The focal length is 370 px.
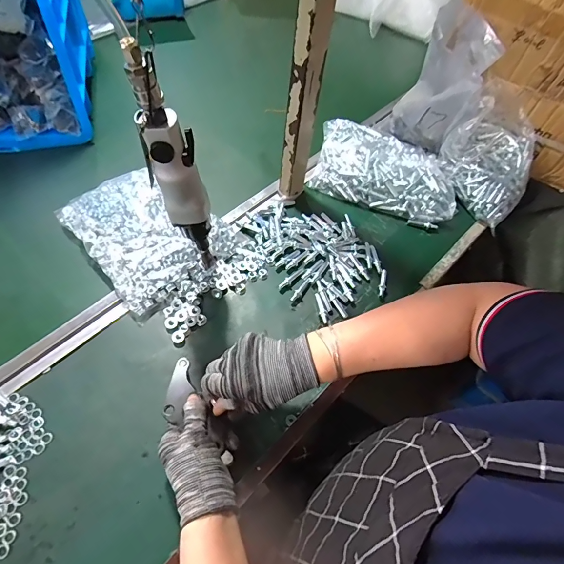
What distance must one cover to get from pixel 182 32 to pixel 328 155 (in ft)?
1.949

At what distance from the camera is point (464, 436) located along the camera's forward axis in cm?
27.3

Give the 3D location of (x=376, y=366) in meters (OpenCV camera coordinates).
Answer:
(0.102, 0.091, 0.402)

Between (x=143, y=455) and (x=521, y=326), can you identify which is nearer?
(x=521, y=326)

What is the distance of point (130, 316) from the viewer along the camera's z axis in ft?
1.714

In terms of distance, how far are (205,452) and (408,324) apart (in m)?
0.248

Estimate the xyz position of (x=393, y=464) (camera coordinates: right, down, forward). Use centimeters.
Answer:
(8.6, 14.1, 29.0)

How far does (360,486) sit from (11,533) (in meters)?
0.367

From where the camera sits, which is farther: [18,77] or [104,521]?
[18,77]

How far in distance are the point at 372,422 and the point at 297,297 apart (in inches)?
9.57

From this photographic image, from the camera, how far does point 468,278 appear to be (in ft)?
3.961

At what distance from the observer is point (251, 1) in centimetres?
115.6

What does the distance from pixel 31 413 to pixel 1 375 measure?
6.3cm

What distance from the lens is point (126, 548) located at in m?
0.389

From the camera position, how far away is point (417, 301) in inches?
16.34

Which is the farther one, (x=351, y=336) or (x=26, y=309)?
(x=26, y=309)

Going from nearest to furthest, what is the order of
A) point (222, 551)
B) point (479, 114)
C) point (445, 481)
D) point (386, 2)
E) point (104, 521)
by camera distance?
point (445, 481) < point (222, 551) < point (104, 521) < point (479, 114) < point (386, 2)

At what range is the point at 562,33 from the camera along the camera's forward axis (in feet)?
1.824

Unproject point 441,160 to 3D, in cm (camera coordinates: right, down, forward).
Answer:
(29.8, -22.7, 69.9)

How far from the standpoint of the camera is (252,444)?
1.489 feet

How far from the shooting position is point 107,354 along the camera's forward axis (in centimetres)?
49.0

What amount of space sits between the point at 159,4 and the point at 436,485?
1.145 m

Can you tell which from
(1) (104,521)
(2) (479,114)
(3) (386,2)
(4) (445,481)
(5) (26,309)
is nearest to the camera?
(4) (445,481)
